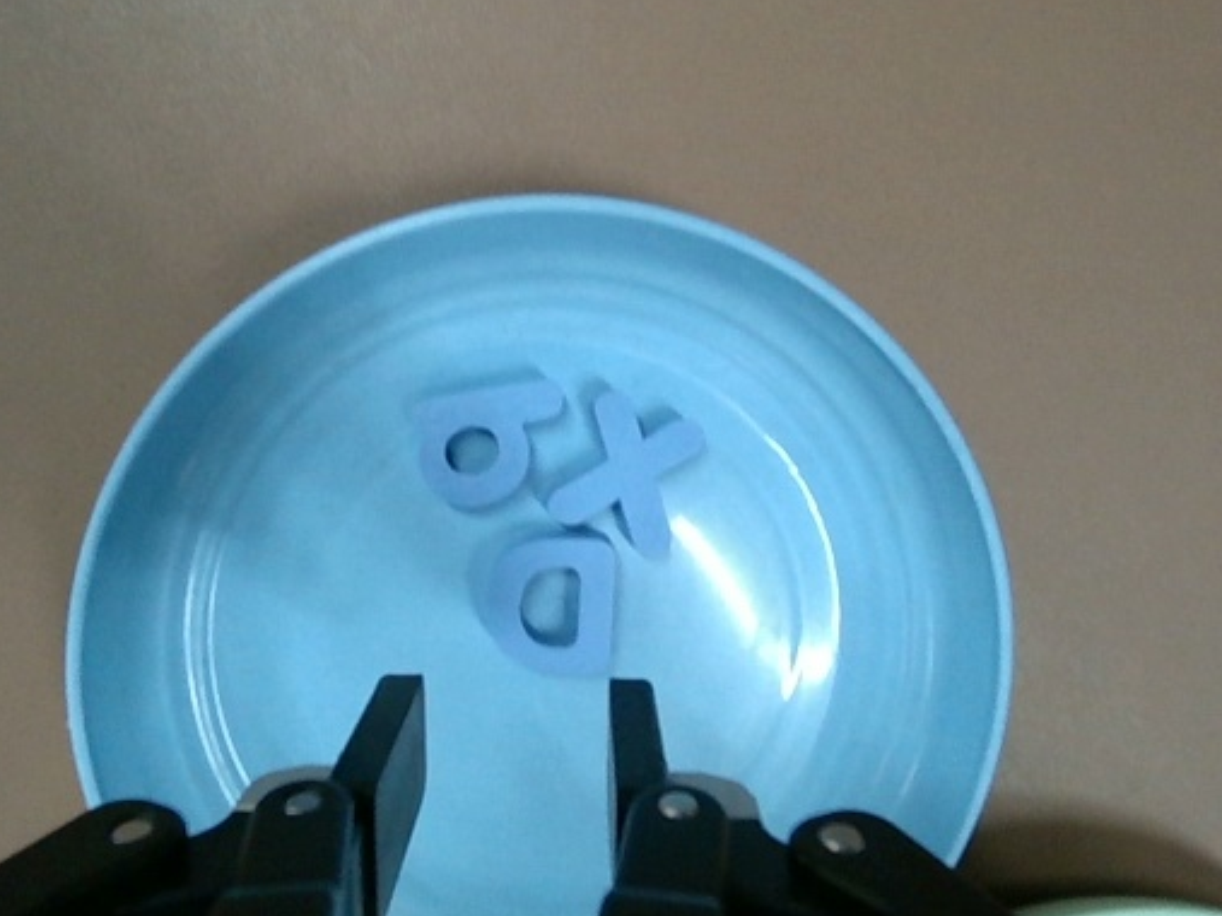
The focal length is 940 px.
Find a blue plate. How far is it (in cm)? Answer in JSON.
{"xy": [745, 521], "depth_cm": 21.5}
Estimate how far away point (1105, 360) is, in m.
0.225
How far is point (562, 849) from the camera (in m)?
0.218
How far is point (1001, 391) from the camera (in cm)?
22.4
